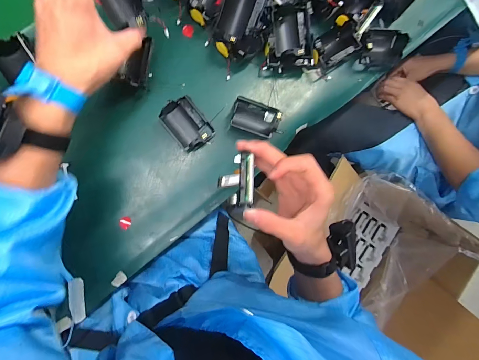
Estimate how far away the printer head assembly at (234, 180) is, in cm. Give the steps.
Edges: (241, 152), (239, 207)
Physical span: about 6.4 cm
Span in the image = sqrt((241 - 239)^2 + (207 - 152)^2) = 55 px
Focal length: about 270 px
Depth = focal length * physical span / span in the image = 270 * 6.4 / 55 = 31.4 cm
